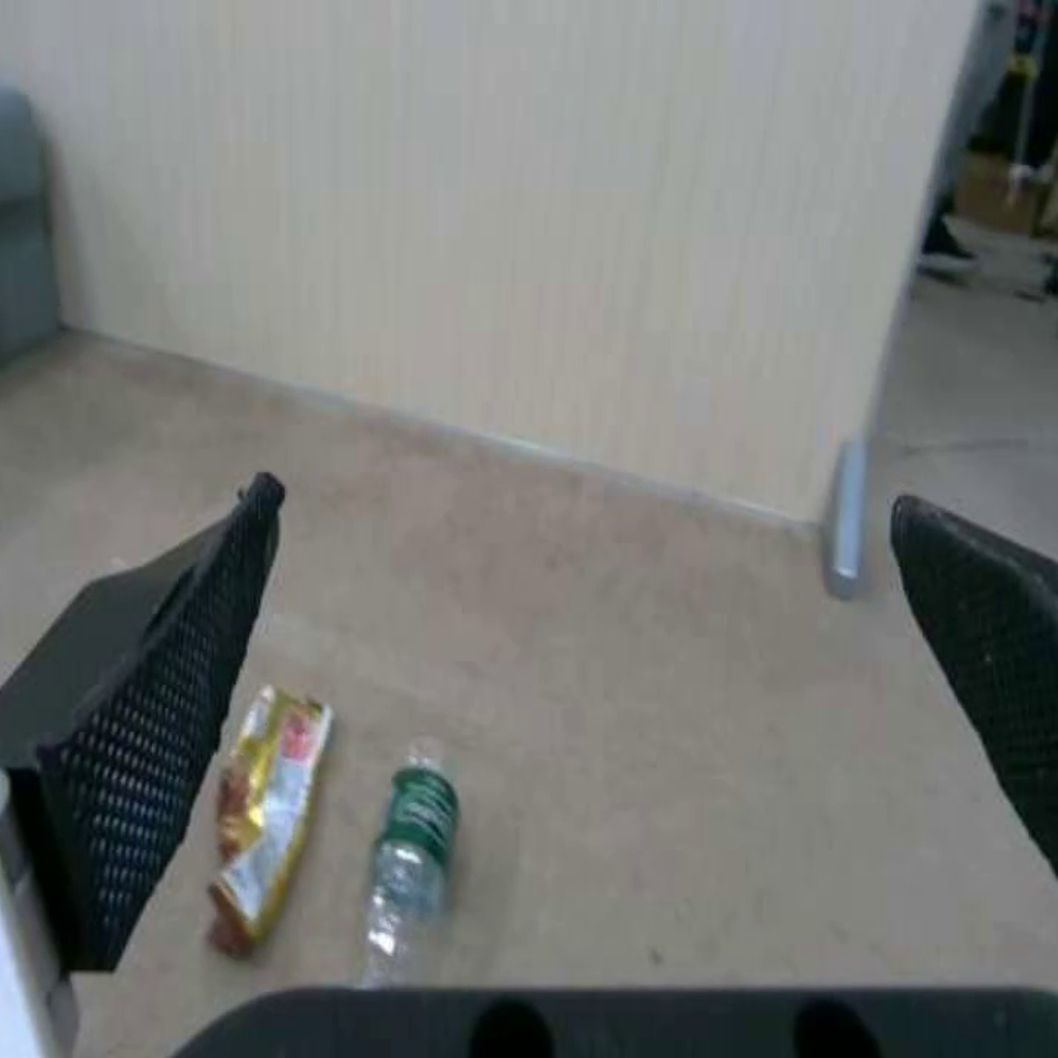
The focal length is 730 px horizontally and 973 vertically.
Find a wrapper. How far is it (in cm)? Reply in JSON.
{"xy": [267, 812], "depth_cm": 57.9}
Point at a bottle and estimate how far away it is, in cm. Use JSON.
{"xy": [412, 849], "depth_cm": 52.1}
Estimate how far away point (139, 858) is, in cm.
8.7
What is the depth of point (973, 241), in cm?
304.4
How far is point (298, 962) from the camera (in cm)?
51.3
